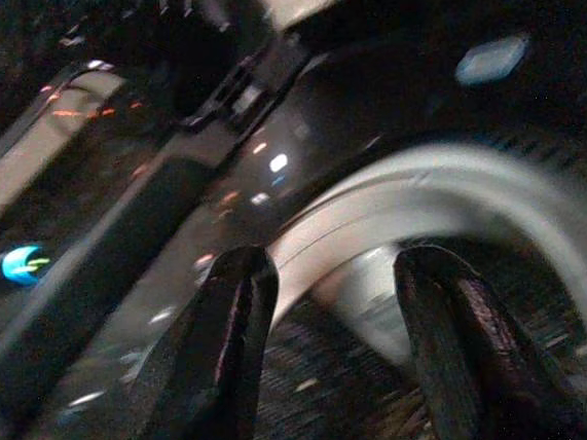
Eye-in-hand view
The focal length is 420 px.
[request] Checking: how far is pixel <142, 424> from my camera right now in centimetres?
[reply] 5.8 cm.
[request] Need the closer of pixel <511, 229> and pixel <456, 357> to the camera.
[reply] Pixel <456, 357>.
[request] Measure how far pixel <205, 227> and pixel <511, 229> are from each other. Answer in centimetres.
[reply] 28.9 cm.
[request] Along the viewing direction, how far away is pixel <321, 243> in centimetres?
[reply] 44.1 cm.
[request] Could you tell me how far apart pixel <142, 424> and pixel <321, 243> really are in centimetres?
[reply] 38.7 cm.
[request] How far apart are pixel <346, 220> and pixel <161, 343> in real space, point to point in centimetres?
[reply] 36.5 cm.
